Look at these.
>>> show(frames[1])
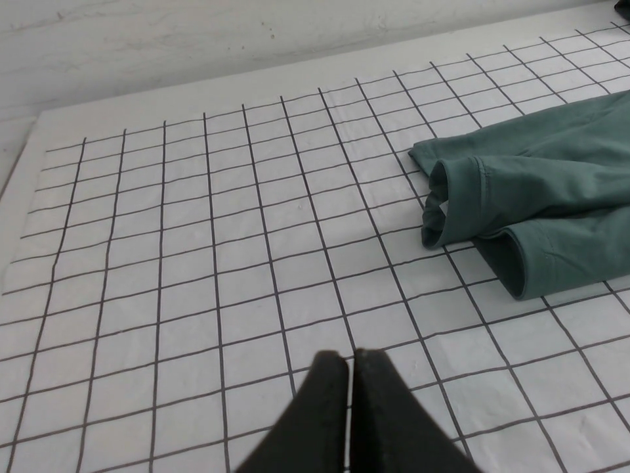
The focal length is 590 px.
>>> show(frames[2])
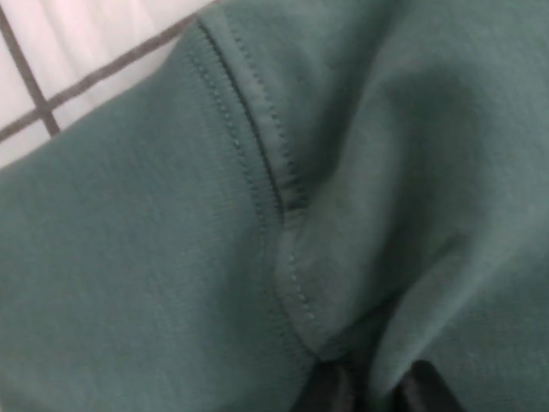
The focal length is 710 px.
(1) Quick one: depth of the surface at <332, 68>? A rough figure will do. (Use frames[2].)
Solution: 12 cm
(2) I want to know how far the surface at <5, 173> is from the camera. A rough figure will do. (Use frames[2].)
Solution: 13 cm
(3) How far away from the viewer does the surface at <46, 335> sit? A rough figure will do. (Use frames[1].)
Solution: 49 cm
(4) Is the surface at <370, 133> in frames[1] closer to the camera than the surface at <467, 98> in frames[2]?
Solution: no
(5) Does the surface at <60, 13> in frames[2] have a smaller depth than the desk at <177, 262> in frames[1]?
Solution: yes
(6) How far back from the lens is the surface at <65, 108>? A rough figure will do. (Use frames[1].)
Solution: 81 cm
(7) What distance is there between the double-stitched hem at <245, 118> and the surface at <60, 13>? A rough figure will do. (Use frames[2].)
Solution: 5 cm
